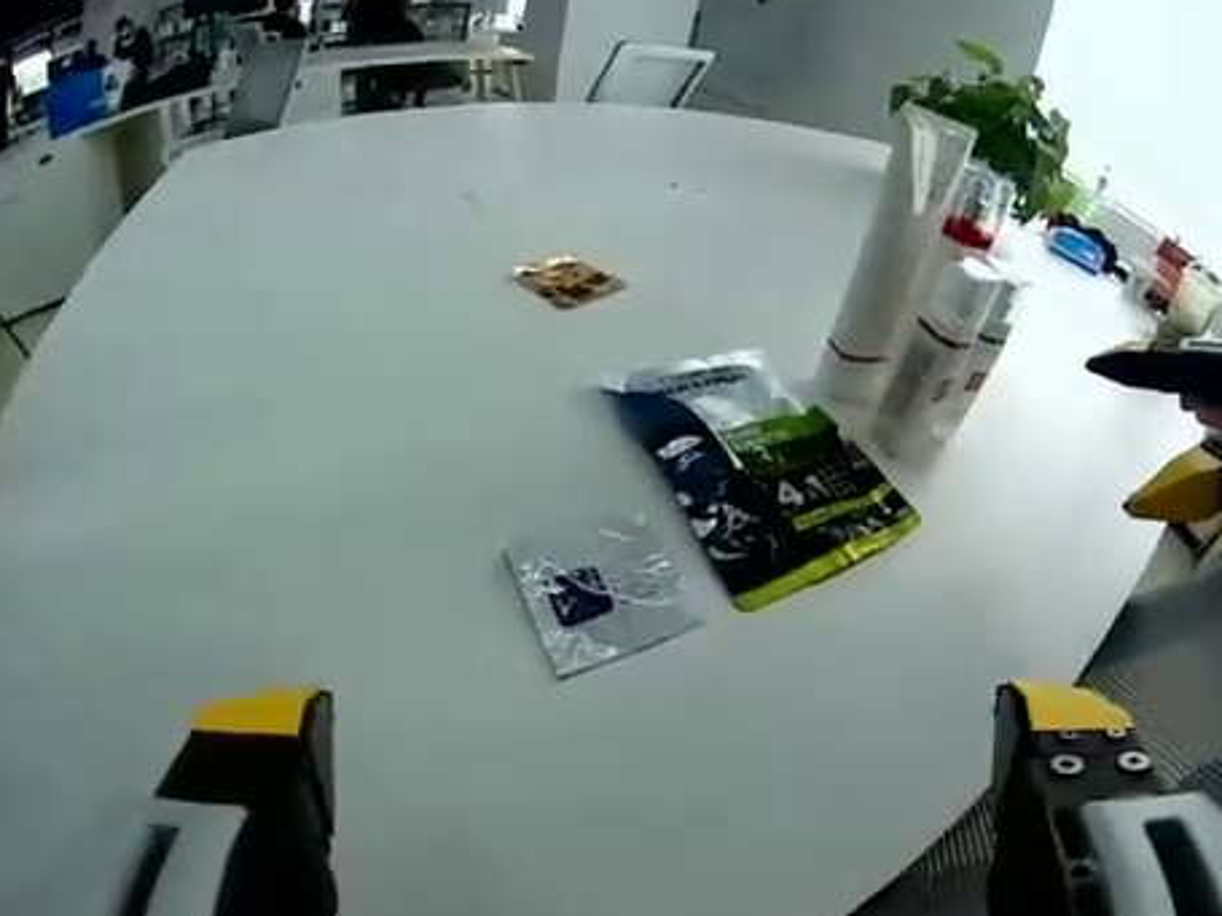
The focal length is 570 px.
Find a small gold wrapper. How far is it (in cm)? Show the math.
Position in the image: (568, 280)
Edges: (519, 282), (621, 282)
Size in the image = 621 - 519 = 102 px
Real size ≈ 7.7 cm
Depth = focal length × real size / size in the image = 570 × 7.7 / 102 = 43.0 cm
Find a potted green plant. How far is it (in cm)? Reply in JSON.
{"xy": [1021, 138], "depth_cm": 71.8}
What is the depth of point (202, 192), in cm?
49.6
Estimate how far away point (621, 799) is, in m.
0.162
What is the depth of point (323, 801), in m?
0.071
